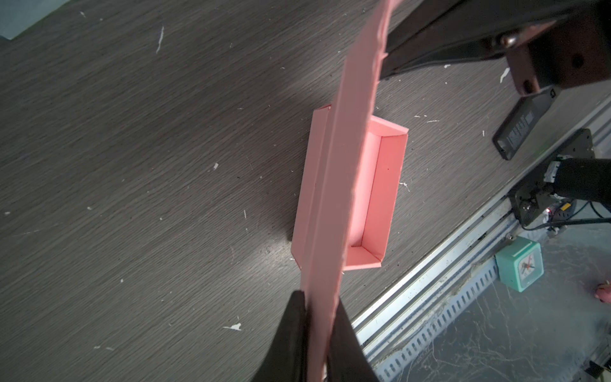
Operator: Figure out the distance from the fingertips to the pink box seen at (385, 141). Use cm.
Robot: 21.1 cm.
